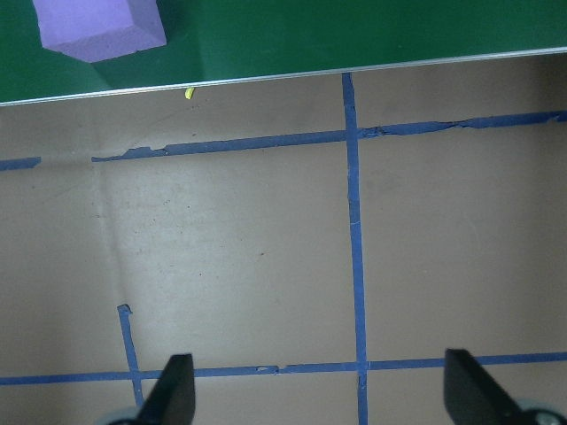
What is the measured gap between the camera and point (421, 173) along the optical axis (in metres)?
0.387

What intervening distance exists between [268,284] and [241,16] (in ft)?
0.821

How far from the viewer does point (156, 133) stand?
0.393 meters

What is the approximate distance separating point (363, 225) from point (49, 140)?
319 millimetres

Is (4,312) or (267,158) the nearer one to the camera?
(267,158)

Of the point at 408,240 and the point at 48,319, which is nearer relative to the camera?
the point at 408,240

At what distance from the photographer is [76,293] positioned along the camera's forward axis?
0.436m

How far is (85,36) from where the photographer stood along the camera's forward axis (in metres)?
0.262

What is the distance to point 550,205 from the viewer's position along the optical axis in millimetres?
386

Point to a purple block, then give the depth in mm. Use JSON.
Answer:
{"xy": [97, 27], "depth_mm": 260}

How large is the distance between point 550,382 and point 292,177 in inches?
13.53

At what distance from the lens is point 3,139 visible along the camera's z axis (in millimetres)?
402

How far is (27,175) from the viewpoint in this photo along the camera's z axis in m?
0.409

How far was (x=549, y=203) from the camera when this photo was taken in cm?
38.6

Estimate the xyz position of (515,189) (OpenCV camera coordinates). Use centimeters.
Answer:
(21.5, -2.1, 38.5)

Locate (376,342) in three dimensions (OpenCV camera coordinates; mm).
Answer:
(93, 136, 428)

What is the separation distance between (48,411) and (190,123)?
374mm
